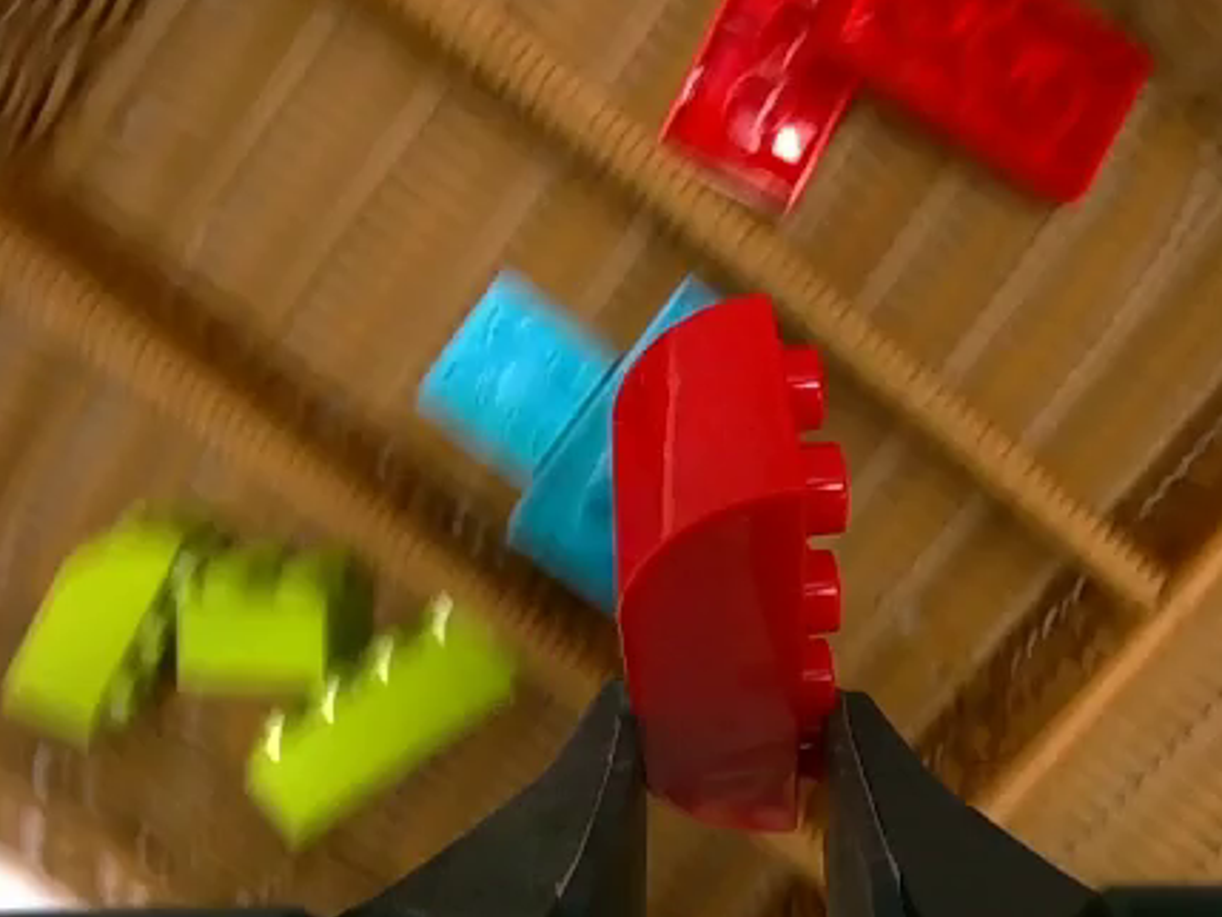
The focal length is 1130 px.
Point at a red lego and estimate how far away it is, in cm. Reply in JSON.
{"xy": [727, 602], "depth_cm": 11.6}
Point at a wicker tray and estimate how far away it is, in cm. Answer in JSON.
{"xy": [266, 32], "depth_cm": 25.2}
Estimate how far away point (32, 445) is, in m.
0.267
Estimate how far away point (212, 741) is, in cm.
27.6
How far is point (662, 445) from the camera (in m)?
0.115
